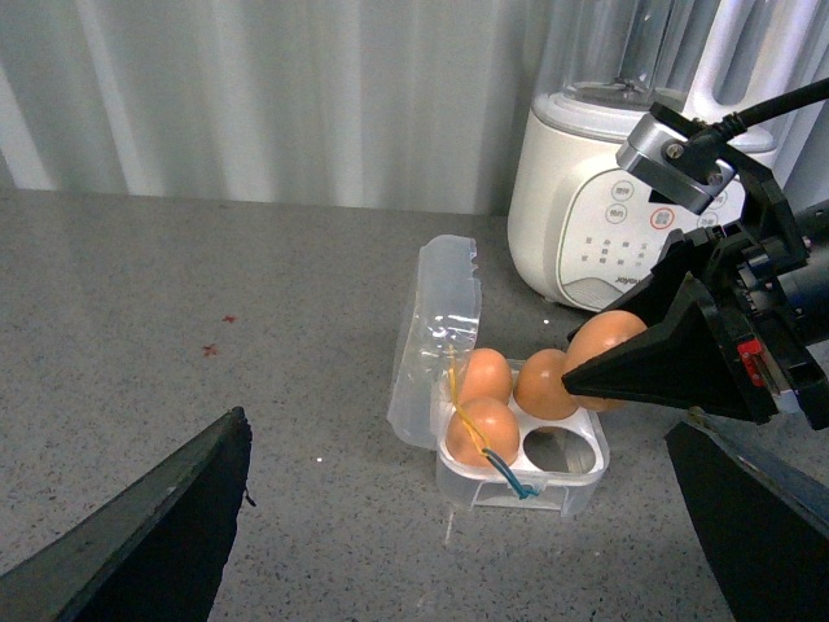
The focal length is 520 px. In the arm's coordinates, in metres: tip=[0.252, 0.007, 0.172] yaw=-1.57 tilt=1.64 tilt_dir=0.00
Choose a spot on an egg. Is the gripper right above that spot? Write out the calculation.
Egg: pixel (609, 329)
Where the gripper would land: below the image
Error right in the image ≈ 0.093 m
Error up in the image ≈ 0.150 m
Image right, in the arm's axes = (cos(yaw), sin(yaw)) = (cos(-1.57), sin(-1.57)) = (0.001, -1.000)
Image up, in the arm's axes = (-sin(yaw), cos(yaw)) = (1.000, 0.001)
Move = error right × image right + error up × image up = 0.093 × (0.001, -1.000) + 0.150 × (1.000, 0.001) = (0.150, -0.093) m
New position = tip + move = (0.252, 0.007) + (0.150, -0.093) = (0.402, -0.086) m
Distance to move = √(0.150² + (-0.093)²) = 0.176 m
Lined up (within 0.02 m)? 0.176 ≥ 0.02, so no
